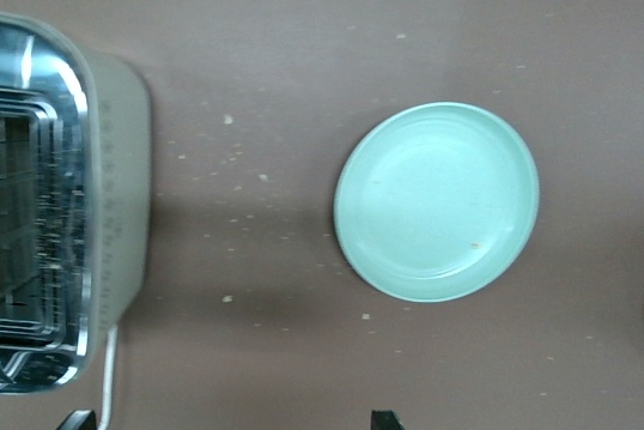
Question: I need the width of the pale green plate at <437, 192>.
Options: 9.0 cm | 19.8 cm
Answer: 19.8 cm

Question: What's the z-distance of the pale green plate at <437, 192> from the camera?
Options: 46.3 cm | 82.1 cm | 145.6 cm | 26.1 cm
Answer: 46.3 cm

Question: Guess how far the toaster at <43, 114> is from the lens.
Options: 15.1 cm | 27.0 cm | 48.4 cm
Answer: 27.0 cm

